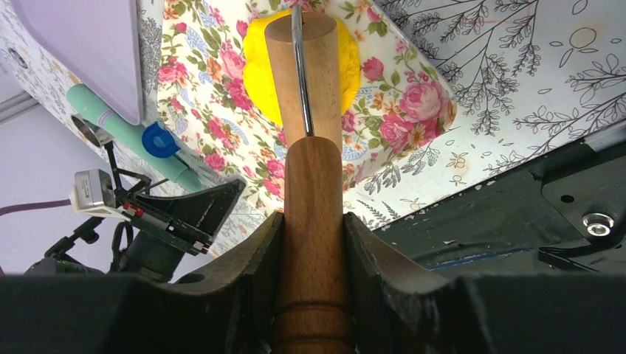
Q: camera to the point at <517, 151> distance pls
Use inches.
A: 7.5
Q: Which is farther from the spot the photo was taken from, the point at <501, 206> or the point at <274, 46>?
A: point at <501, 206>
Q: Which one is less deep in the scene, the point at <74, 32> or the point at <302, 322>?
A: point at <302, 322>
Q: Let me know the depth of the point at <85, 257>. Use inches.
A: 29.6
Q: camera to the point at <12, 145> distance pls
Use inches.
A: 30.4
